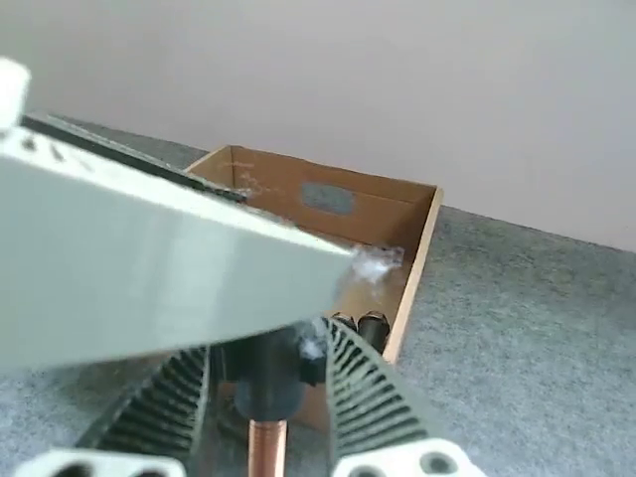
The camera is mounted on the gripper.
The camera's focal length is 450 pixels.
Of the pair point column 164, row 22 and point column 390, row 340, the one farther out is point column 164, row 22.
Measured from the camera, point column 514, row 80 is 37.8 cm away.
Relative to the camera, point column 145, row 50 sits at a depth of 50.9 cm.
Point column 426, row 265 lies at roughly 37.2 cm from the camera.
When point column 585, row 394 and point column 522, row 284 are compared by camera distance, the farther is point column 522, row 284.
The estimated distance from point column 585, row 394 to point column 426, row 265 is 14.1 cm.
